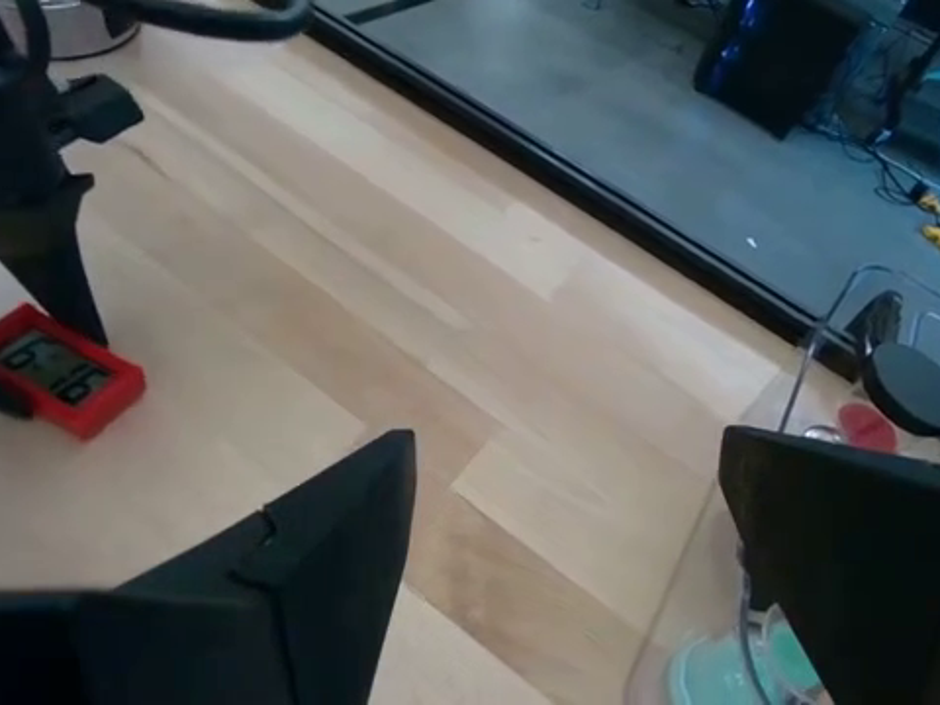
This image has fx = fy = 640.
Could you tell me how far to the left or right the small red clock is from the fingers in centimeters?
Approximately 19.4 cm left.

After a 12 cm push forward along its pointing axis, is the end effector still shy of the small red clock? (yes/no)
Yes

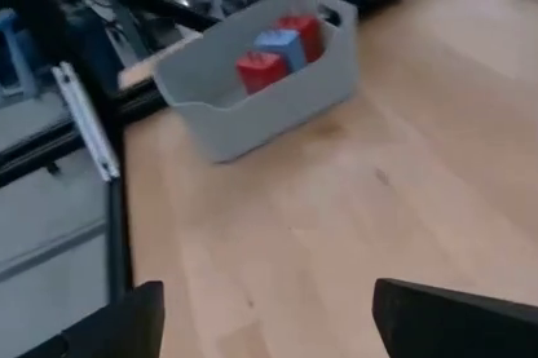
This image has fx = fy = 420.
Could you tell me how far to the left or right the small red block near [304, 23] is from the fingers in centimeters?
Approximately 6.4 cm right.

After a 50 cm push forward along its pointing axis, is the end effector still shy of the small red block near [304, 23]? (yes/no)
No

